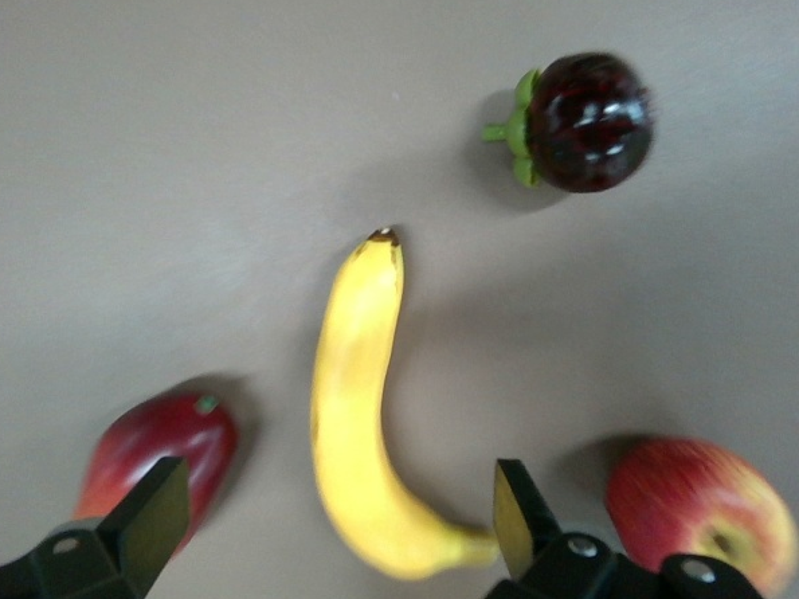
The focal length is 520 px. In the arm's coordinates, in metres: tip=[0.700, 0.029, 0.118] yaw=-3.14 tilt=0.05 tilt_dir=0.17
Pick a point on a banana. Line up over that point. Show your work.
Banana: at (383, 521)
Spot straight below the gripper: (362, 398)
Error right in the image: about 0.009 m
Error up in the image: about -0.065 m
Image right, in the arm's axes = (cos(yaw), sin(yaw)) = (cos(-3.14), sin(-3.14)) = (-1.000, -0.002)
Image up, in the arm's axes = (-sin(yaw), cos(yaw)) = (0.002, -1.000)
Move = error right * image right + error up * image up = 0.009 * (-1.000, -0.002) + (-0.065) * (0.002, -1.000) = (-0.009, 0.065) m
New position = tip + move = (0.700, 0.029) + (-0.009, 0.065) = (0.691, 0.094) m
Length of the move = sqrt((-0.009)^2 + 0.065^2) = 0.066 m
Lined up already (within 0.02 m)? 0.066 >= 0.02, so no
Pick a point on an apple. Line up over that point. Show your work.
Apple: at (681, 497)
Spot straight below the gripper: (362, 398)
Error right in the image: about 0.143 m
Error up in the image: about -0.039 m
Image right, in the arm's axes = (cos(yaw), sin(yaw)) = (cos(-3.14), sin(-3.14)) = (-1.000, -0.002)
Image up, in the arm's axes = (-sin(yaw), cos(yaw)) = (0.002, -1.000)
Move = error right * image right + error up * image up = 0.143 * (-1.000, -0.002) + (-0.039) * (0.002, -1.000) = (-0.143, 0.039) m
New position = tip + move = (0.700, 0.029) + (-0.143, 0.039) = (0.557, 0.068) m
Length of the move = sqrt((-0.143)^2 + 0.039^2) = 0.148 m
Lined up already (within 0.02 m)? 0.148 >= 0.02, so no
